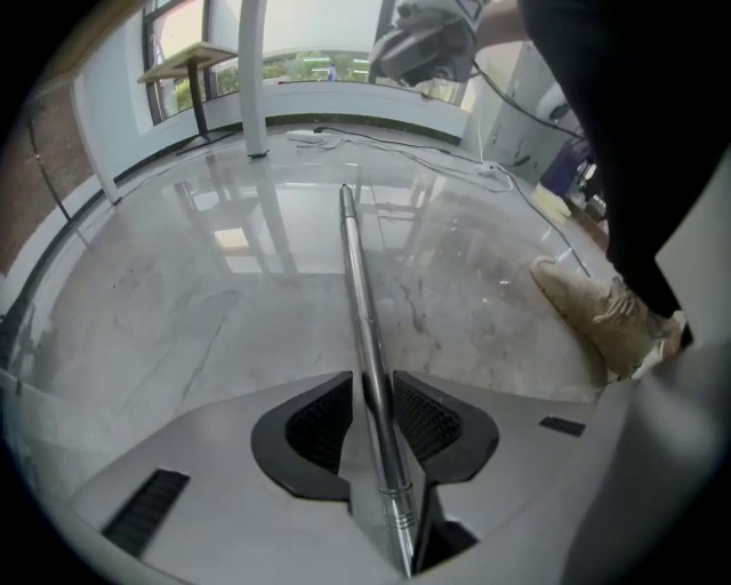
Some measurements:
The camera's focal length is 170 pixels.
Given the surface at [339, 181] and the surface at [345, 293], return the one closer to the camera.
The surface at [345, 293]
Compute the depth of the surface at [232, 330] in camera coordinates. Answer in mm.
103mm
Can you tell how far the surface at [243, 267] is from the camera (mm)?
135mm
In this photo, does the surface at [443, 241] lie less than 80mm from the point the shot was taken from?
No
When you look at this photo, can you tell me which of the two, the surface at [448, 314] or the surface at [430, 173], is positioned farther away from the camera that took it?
The surface at [430, 173]
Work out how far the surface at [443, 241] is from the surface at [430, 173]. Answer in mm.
280mm
